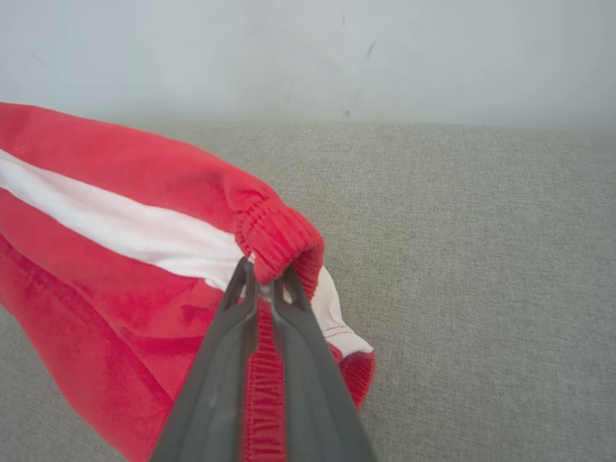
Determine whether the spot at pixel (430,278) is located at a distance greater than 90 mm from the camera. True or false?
true
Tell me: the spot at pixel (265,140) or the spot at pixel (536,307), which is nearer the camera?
the spot at pixel (536,307)
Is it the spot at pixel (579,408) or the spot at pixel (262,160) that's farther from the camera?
the spot at pixel (262,160)
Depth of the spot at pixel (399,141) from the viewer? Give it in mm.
287 mm
